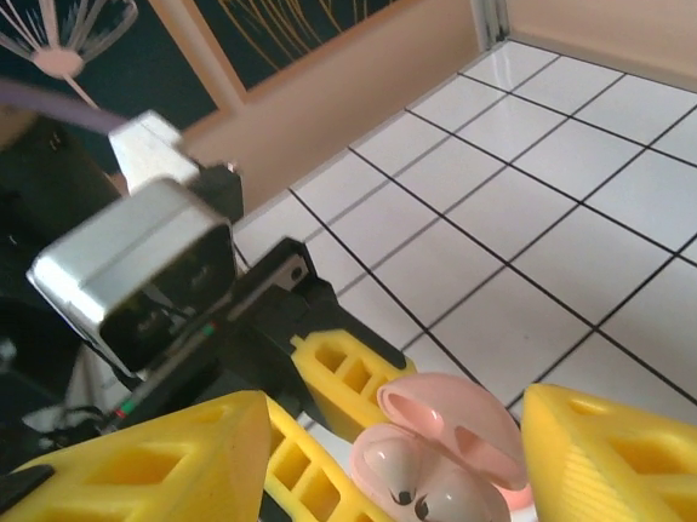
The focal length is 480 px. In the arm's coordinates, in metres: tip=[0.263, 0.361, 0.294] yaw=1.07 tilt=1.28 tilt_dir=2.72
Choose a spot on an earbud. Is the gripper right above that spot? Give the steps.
Earbud: at (392, 458)
Spot straight below the gripper: (446, 493)
Offset right in the picture ≈ -0.013 m
Offset up in the picture ≈ 0.009 m
Picture right, in the arm's axes = (cos(yaw), sin(yaw)) = (cos(1.07), sin(1.07)) = (0.480, 0.877)
Picture up, in the arm's axes = (-sin(yaw), cos(yaw)) = (-0.877, 0.480)
Move = offset right × picture right + offset up × picture up = -0.013 × (0.480, 0.877) + 0.009 × (-0.877, 0.480) = (-0.014, -0.007) m
New position = tip + move = (0.263, 0.361) + (-0.014, -0.007) = (0.249, 0.354) m
Length of the move = √((-0.014)² + (-0.007)²) = 0.016 m
Lined up (within 0.02 m)? 0.016 < 0.02, so yes
